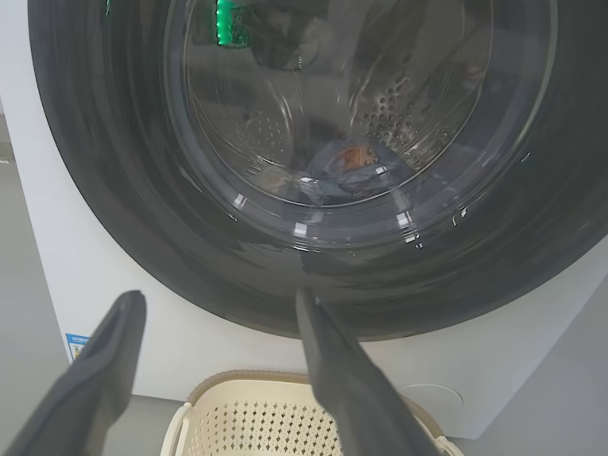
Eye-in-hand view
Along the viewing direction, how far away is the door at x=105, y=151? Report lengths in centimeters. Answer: 31.1
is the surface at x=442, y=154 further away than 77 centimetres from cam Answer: no
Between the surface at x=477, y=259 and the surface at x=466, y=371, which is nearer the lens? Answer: surface at x=477, y=259
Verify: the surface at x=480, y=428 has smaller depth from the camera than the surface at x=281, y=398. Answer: no
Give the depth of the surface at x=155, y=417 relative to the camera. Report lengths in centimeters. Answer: 51.7
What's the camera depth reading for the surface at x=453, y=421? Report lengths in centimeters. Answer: 54.3
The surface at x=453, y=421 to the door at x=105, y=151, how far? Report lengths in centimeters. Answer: 54.8
